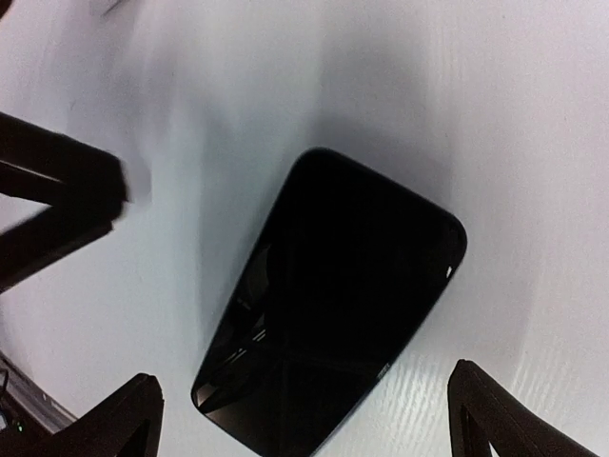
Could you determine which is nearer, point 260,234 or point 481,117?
point 481,117

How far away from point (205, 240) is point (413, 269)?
0.094 meters

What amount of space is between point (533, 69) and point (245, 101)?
12.6 cm

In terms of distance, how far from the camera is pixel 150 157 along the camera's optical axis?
6.27 inches

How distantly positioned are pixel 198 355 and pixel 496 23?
212mm

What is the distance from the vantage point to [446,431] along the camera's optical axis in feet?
0.391

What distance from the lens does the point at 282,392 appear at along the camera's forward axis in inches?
5.54

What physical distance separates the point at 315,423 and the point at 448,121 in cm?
14.5

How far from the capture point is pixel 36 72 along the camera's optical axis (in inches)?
8.08

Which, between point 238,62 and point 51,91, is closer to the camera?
point 238,62

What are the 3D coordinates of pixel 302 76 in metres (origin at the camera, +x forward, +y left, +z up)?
(0.130, -0.002, 0.065)

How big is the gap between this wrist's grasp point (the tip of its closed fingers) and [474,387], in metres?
0.054

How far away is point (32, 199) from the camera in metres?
0.108

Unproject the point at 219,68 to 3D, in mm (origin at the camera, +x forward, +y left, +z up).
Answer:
(142, 38, 78)

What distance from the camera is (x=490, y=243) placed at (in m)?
0.110

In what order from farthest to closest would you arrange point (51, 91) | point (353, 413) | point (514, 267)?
point (51, 91) > point (353, 413) > point (514, 267)

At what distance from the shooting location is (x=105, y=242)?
176 millimetres

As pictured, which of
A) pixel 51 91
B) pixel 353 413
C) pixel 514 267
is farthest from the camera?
pixel 51 91

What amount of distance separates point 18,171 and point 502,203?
7.81 inches

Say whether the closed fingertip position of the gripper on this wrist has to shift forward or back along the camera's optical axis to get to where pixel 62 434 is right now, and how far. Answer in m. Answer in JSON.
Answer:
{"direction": "back", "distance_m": 0.042}

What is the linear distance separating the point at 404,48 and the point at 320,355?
0.134 m

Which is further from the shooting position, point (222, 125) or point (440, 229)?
point (222, 125)

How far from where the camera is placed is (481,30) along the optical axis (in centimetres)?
10.3

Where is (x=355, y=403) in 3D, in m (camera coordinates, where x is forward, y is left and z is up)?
(0.131, -0.026, -0.078)

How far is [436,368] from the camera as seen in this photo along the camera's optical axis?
4.72 inches

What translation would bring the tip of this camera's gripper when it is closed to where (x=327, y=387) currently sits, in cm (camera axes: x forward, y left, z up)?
(4.0, -1.4, -1.8)

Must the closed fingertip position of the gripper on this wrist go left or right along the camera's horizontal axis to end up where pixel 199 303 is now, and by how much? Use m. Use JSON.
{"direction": "left", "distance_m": 0.048}
